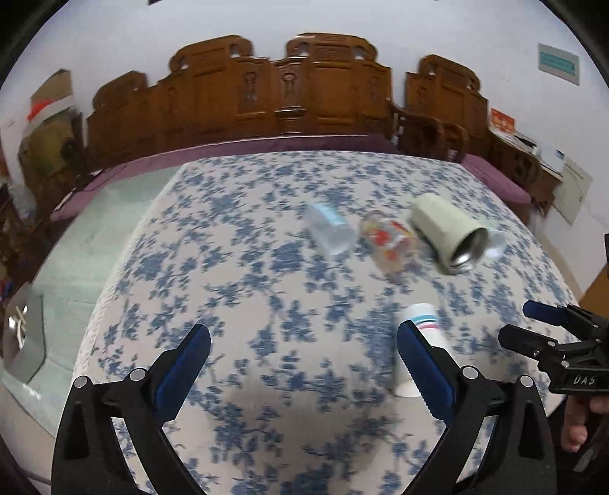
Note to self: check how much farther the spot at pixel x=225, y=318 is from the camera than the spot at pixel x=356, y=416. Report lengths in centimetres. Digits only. 8.2
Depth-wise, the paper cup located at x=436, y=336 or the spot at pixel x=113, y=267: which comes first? paper cup located at x=436, y=336
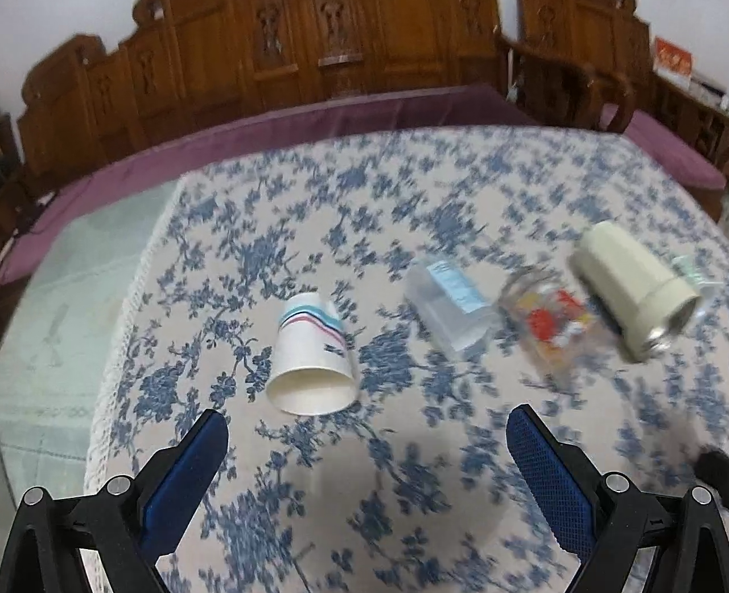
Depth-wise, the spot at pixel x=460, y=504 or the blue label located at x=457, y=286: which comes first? spot at pixel x=460, y=504
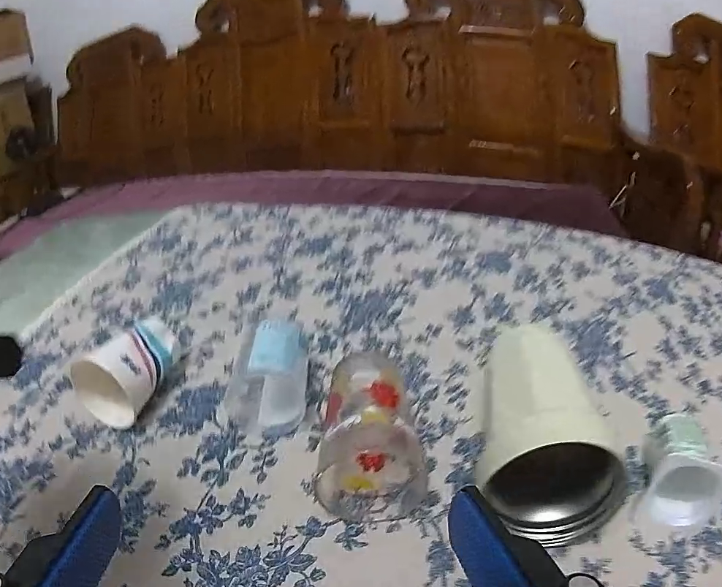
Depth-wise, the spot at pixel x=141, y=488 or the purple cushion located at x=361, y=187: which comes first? spot at pixel x=141, y=488
